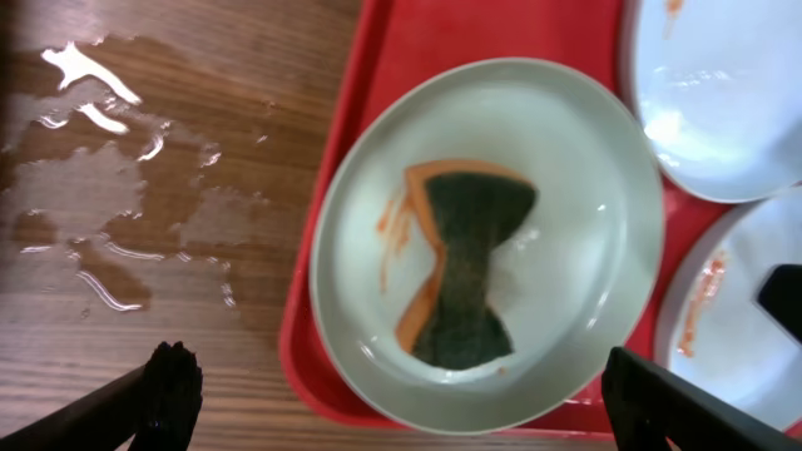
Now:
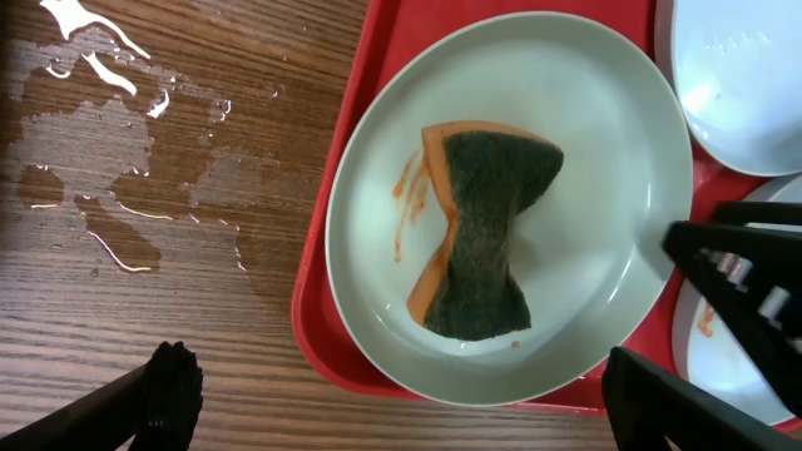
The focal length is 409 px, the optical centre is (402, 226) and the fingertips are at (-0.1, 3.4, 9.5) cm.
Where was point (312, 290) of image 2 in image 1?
[300, 322]
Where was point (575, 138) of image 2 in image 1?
[550, 173]
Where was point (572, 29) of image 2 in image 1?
[542, 74]
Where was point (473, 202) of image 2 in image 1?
[456, 238]
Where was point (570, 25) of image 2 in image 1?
[540, 71]
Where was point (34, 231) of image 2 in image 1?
[27, 273]
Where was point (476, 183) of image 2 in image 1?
[458, 221]
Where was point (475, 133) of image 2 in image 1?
[454, 174]
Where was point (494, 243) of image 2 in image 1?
[476, 277]
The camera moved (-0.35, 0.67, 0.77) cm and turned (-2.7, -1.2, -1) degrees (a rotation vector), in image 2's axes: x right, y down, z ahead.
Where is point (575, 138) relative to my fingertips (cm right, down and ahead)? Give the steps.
In image 1: (550, 173)
Lens distortion: small, but there's too little parallax to triangulate reliably
Depth by eye ≈ 19.9 cm
Right of the camera = (x - centre x) * depth / focal length = (575 - 402) * 19.9 / 409 = 8.4 cm
Down from the camera = (y - centre y) * depth / focal length = (138 - 226) * 19.9 / 409 = -4.3 cm
From the fingertips = (right, down, depth) - fingertips = (8.4, -4.3, 19.9) - (-0.1, 3.4, 9.5) = (8.5, -7.7, 10.4) cm
Would closing now pinch that exact spot? no
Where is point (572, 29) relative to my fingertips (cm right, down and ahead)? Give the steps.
In image 1: (542, 74)
Lens distortion: small
Without the rotation = (542, 74) rotated by (2.7, 1.2, 1) degrees = (557, 53)
Shift in y = 53 - 29 = 24 px
Pixels from centre = 53 - 226 = -173 px
Depth = (focal length * move down - pixels from centre * move ahead) / shift = (409 * 0.67 - (-173) * 0.77) / 24 = (274.03 - (-133.21)) / 24 = 407.24 / 24 = 17.0 cm
Right of the camera = (x - centre x) * depth / focal length = (572 - 402) * 17.0 / 409 = 7.1 cm
Down from the camera = (y - centre y) * depth / focal length = (29 - 226) * 17.0 / 409 = -8.2 cm
From the fingertips = (right, down, depth) - fingertips = (7.1, -8.2, 17.0) - (-0.1, 3.4, 9.5) = (7.2, -11.6, 7.5) cm
Would closing now pinch that exact spot? no
